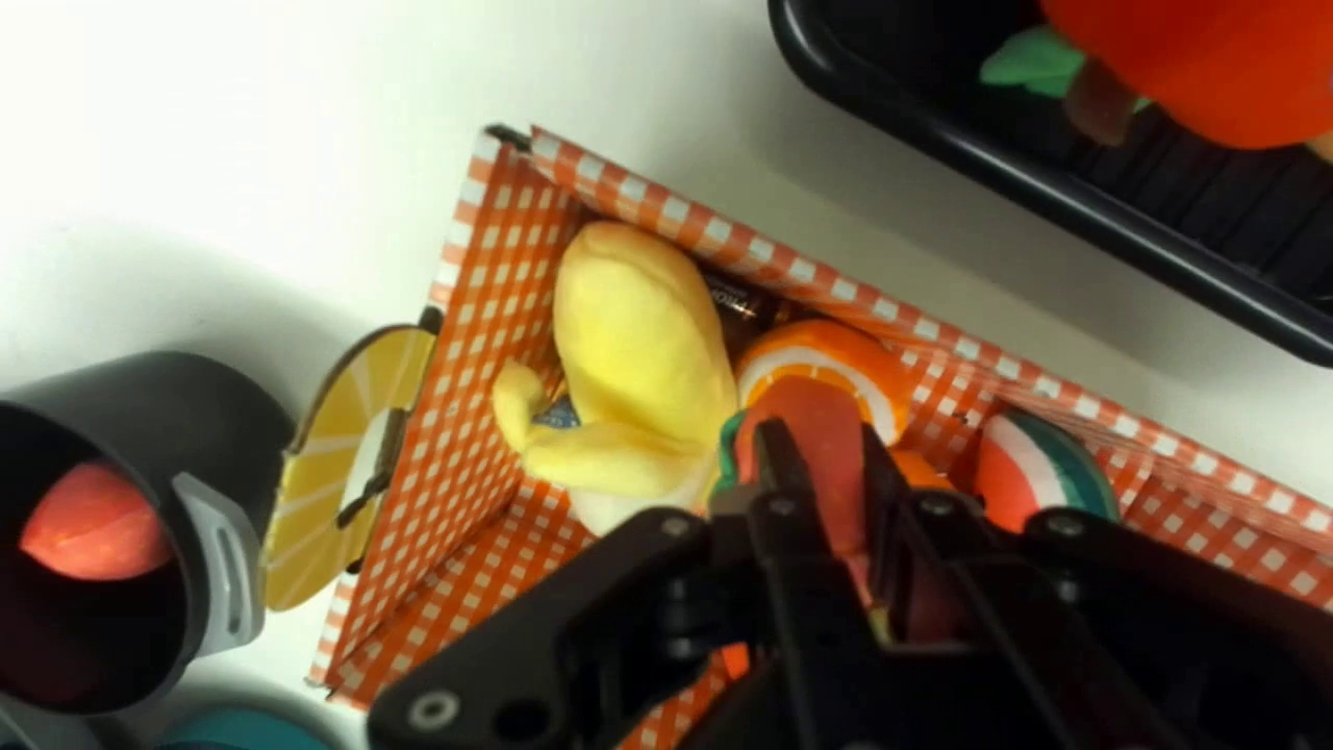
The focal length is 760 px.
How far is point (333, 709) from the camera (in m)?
0.373
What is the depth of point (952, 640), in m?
0.103
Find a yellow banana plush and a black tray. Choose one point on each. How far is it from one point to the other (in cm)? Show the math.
Yellow banana plush: pixel (636, 324), depth ~ 20.2 cm
Black tray: pixel (1210, 215), depth ~ 24.3 cm
Gap across the image ~ 18.5 cm
Depth gap = 24.3 - 20.2 = 4.1 cm
Straight-line distance = sqrt(gap across the image**2 + depth gap**2) = sqrt(18.5**2 + 4.1**2) = 18.9 cm
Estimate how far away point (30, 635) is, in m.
0.283
